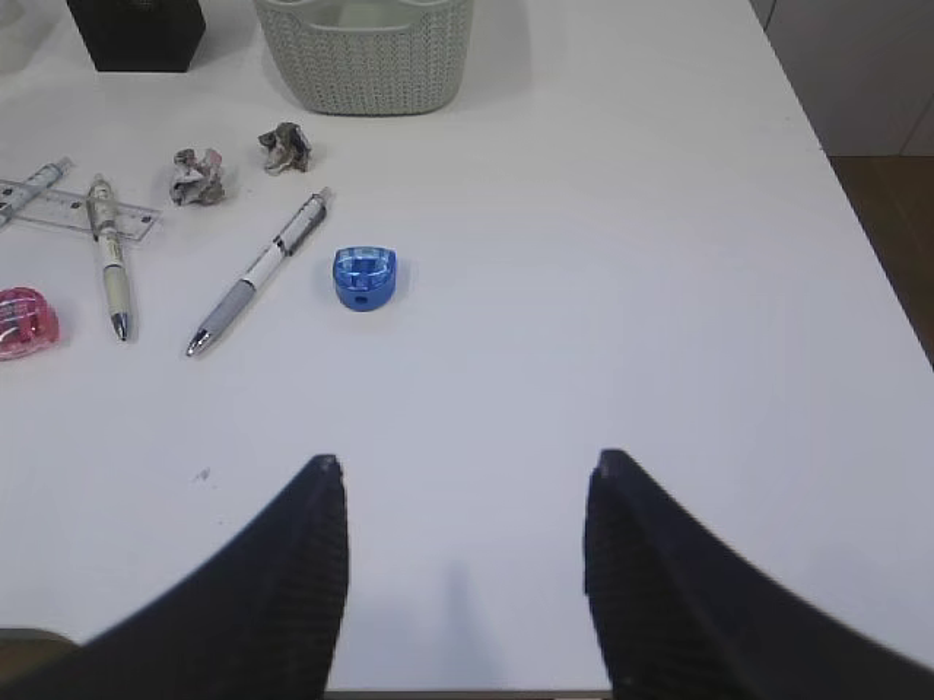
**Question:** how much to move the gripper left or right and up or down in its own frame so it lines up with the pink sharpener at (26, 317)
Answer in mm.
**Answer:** In the gripper frame, pointing the fingers straight at the pink sharpener at (26, 317) calls for a shift of 236 millimeters to the left and 89 millimeters down.

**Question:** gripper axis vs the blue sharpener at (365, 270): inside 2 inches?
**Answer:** No

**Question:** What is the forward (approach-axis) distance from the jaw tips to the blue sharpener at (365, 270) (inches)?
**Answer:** The blue sharpener at (365, 270) is 11.9 inches ahead.

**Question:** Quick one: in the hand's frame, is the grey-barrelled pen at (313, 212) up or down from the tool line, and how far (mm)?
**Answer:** For the arm to point straight at the grey-barrelled pen at (313, 212), its up/down shift in the tool frame is 54 millimeters down.

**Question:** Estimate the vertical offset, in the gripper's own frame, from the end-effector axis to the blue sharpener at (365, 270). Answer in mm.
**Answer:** For the arm to point straight at the blue sharpener at (365, 270), its up/down shift in the gripper's own frame is 75 millimeters down.

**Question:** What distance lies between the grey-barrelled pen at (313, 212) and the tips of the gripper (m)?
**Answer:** The fingertips are 0.371 meters from the grey-barrelled pen at (313, 212).

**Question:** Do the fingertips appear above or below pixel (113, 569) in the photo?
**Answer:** In the photo, the fingertips are above pixel (113, 569).

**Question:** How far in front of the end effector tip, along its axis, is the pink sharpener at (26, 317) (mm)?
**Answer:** Approx. 272 millimeters.

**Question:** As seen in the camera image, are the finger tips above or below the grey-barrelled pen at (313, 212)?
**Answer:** The finger tips appear below the grey-barrelled pen at (313, 212) in the camera image.

